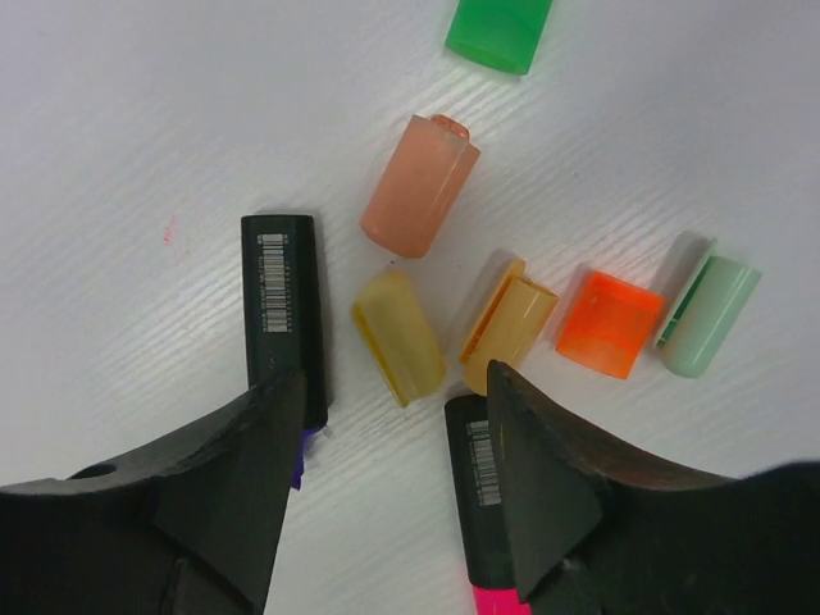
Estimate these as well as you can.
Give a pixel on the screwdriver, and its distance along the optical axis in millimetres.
I don't see a screwdriver.
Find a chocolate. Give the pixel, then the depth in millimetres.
I can't see the chocolate here.
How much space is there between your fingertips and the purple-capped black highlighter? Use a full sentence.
The purple-capped black highlighter lies roughly 46 millimeters from the fingertips.
